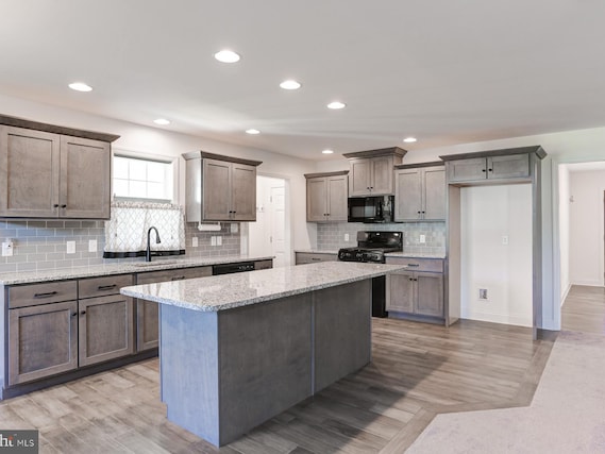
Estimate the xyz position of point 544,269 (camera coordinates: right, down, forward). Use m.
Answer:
(2.90, 0.51, 4.81)

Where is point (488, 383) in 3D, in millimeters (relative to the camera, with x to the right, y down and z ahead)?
(1495, 1256, 3232)

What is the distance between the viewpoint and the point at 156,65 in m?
2.80

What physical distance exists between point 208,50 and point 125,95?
1.23m

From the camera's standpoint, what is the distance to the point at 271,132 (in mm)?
4776

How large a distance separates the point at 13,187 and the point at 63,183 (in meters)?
0.37

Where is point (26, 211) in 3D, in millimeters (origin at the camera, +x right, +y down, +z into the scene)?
(-2235, -129, 3279)

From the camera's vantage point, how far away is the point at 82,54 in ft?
8.62

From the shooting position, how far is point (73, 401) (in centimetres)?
296

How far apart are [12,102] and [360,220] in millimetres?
4424

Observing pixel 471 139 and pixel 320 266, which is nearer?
pixel 320 266

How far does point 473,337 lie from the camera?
4.57 metres

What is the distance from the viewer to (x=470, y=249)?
5.48 meters

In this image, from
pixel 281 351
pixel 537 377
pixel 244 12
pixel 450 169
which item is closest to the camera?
pixel 244 12

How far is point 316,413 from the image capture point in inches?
108

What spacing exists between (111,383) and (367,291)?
7.56ft

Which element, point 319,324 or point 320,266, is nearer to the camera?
point 319,324

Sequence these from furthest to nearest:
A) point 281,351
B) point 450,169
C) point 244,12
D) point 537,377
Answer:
point 450,169, point 537,377, point 281,351, point 244,12

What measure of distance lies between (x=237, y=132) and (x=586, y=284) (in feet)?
25.3

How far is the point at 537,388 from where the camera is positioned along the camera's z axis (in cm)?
317

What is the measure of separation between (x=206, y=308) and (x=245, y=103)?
2262 millimetres

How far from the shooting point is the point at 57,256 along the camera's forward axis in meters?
3.73

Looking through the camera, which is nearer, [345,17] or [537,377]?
[345,17]
